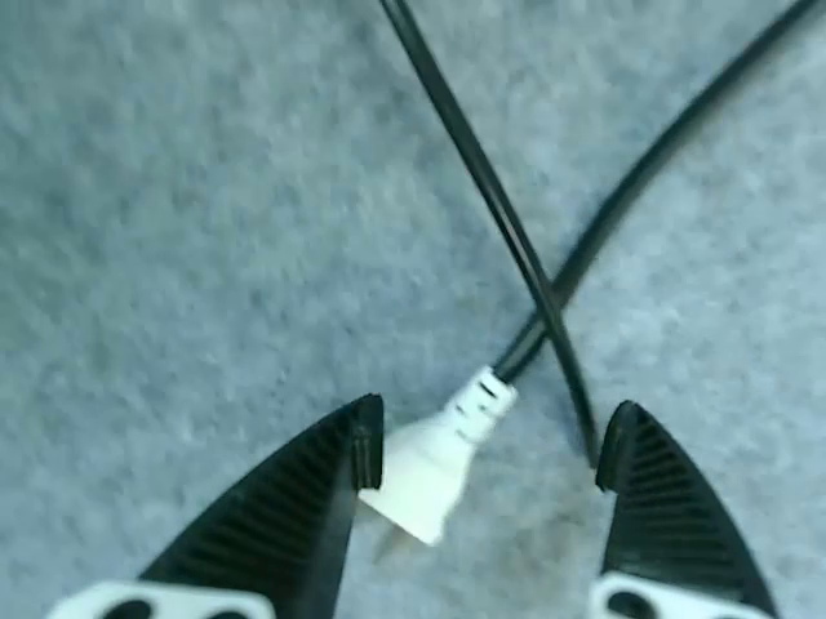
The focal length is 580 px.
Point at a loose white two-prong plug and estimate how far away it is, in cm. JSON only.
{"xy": [426, 484], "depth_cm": 12.1}
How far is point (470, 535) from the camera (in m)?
0.139
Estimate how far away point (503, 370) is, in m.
0.119
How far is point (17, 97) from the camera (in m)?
0.106
